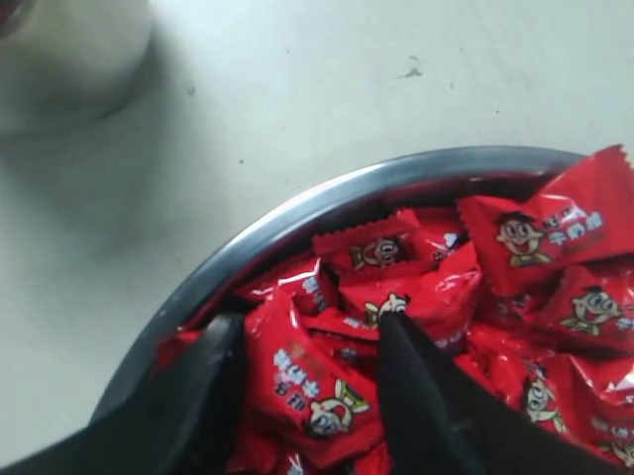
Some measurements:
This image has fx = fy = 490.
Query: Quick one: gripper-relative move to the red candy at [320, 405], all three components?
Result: Right 0.2 centimetres, down 1.2 centimetres, back 0.6 centimetres.
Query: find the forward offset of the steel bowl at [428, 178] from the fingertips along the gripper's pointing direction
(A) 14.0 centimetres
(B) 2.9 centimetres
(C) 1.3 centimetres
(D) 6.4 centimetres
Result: B
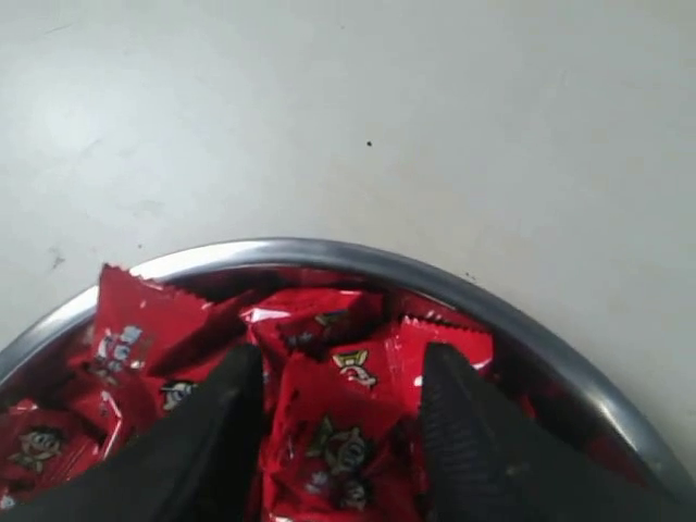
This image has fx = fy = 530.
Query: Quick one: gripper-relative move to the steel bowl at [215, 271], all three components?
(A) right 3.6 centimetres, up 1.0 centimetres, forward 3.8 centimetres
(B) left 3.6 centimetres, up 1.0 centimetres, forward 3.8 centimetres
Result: B
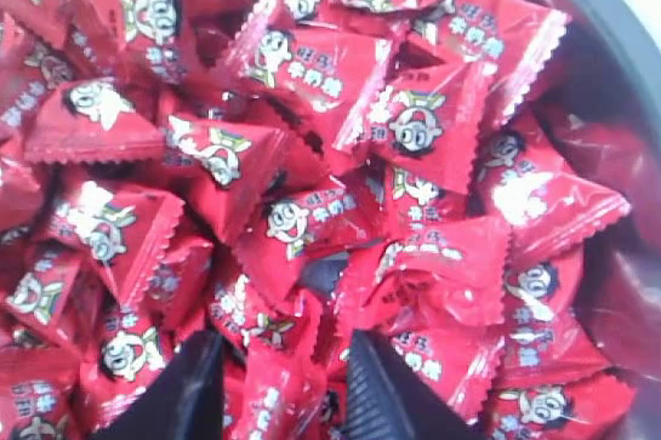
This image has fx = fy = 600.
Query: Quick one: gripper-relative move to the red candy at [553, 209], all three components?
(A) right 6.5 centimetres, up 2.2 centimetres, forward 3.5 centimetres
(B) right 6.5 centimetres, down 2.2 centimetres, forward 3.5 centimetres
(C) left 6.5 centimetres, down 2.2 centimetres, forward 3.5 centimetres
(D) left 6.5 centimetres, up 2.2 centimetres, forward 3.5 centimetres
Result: A
